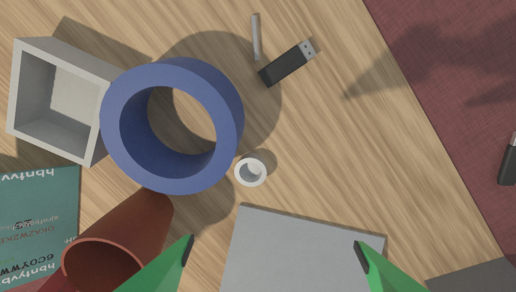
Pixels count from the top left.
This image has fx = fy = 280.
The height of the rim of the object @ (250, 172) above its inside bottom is 0.4 inches.
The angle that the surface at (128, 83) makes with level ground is 0°.
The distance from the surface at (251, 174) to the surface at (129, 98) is 5.0 inches.
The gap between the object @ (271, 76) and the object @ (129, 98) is 1.0 inches.
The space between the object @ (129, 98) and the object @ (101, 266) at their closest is 1.1 inches.
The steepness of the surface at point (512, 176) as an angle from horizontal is 0°.
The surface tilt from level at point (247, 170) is 0°.
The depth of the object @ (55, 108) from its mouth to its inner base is 1.2 inches.
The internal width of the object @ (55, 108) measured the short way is 2.4 inches.
